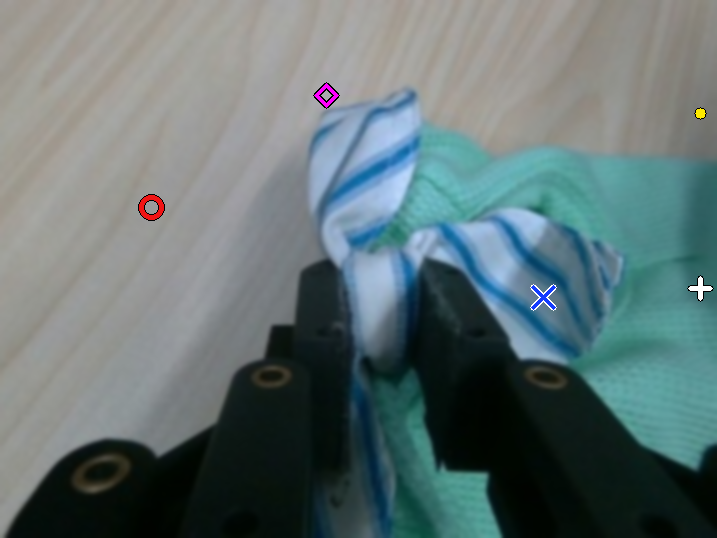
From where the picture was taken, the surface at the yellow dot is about 19.3 cm away.
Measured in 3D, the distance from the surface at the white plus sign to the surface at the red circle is 18.4 cm.
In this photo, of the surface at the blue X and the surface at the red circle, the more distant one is the surface at the red circle.
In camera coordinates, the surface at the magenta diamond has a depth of 18.1 cm.
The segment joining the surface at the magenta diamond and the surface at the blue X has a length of 11.0 cm.
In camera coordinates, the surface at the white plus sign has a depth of 16.3 cm.
